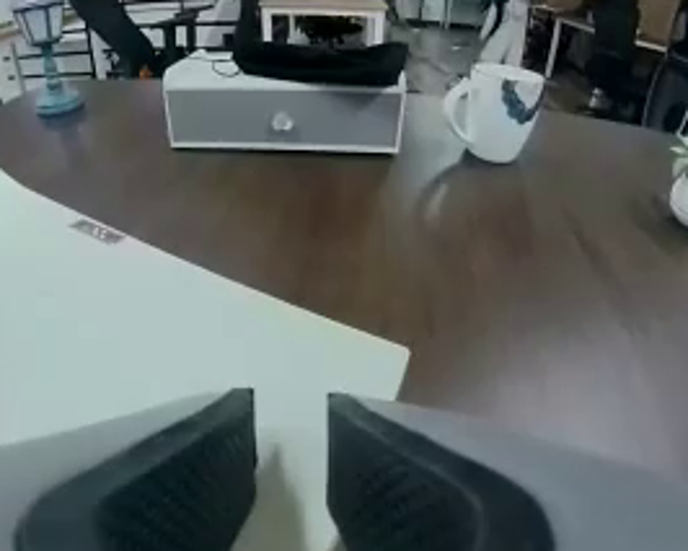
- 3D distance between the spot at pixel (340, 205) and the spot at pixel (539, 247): 16 cm.
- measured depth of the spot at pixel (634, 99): 243 cm.
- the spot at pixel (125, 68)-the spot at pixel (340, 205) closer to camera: The spot at pixel (340, 205).
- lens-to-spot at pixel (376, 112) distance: 36 cm.
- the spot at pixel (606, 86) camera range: 251 cm.
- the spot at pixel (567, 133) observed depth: 49 cm.
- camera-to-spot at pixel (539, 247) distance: 30 cm.
